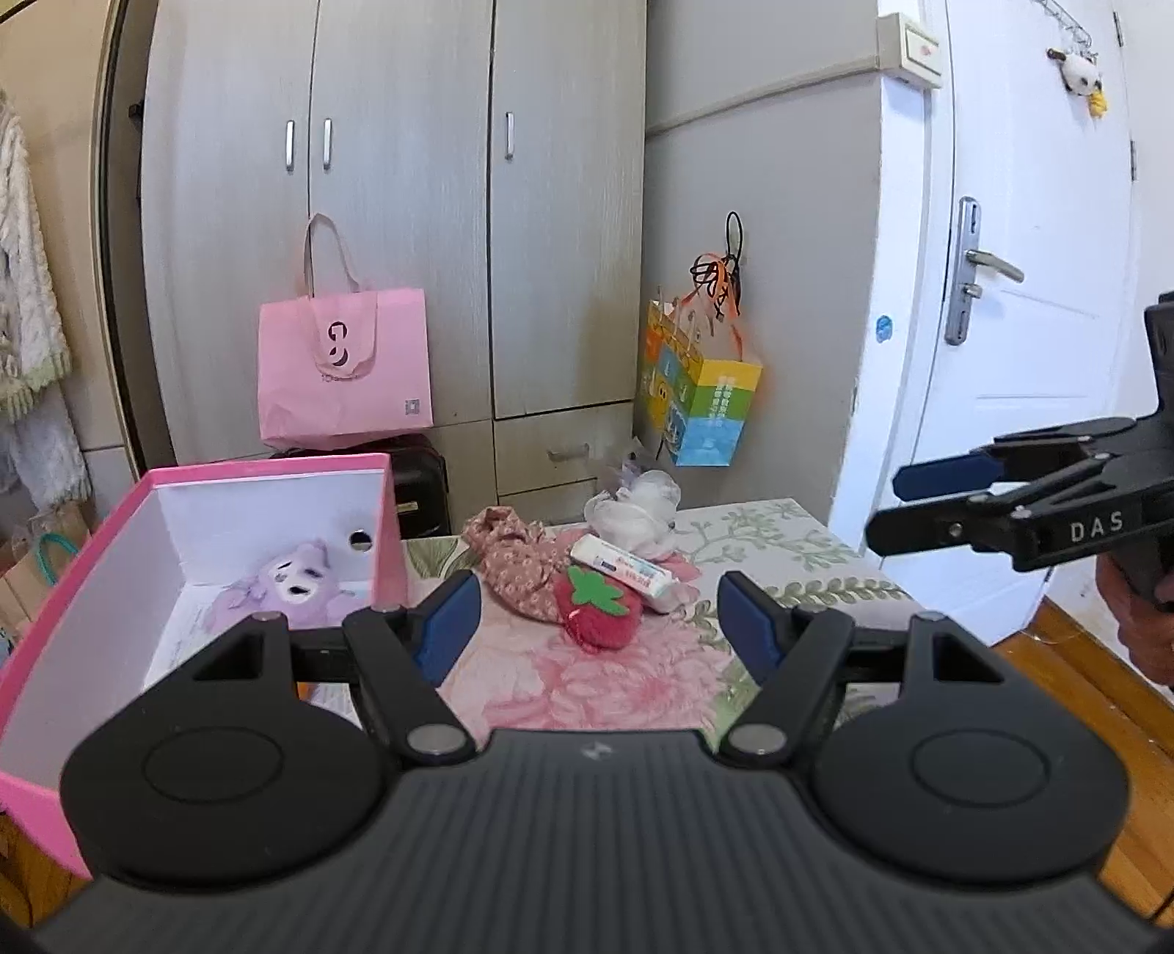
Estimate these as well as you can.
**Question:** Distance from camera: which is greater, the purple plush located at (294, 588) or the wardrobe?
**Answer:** wardrobe

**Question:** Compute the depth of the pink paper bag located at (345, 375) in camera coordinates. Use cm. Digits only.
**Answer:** 88.7

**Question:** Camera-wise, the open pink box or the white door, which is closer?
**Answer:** open pink box

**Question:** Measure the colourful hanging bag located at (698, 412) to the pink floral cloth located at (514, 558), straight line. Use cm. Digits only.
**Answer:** 54.6

